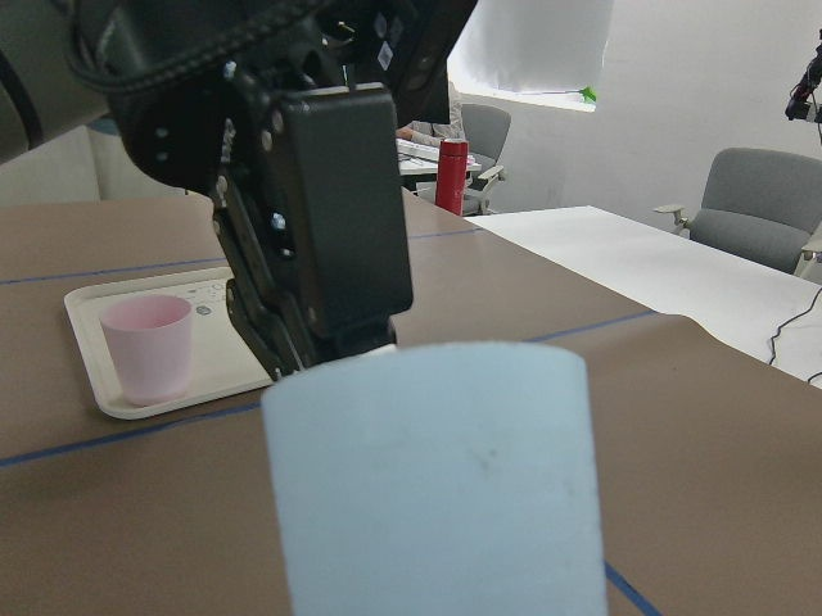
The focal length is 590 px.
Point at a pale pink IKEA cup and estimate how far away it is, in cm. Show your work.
Location: (156, 347)
Edges: (145, 295), (145, 404)
Apparent size = 404 - 295 = 109 px
Real size ~ 10.3 cm
Depth = focal length * real size / apparent size = 590 * 10.3 / 109 = 55.8 cm
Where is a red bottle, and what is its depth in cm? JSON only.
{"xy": [452, 167], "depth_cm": 131.8}
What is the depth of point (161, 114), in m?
0.168
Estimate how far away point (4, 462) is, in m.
0.464
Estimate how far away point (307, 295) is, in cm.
15.0
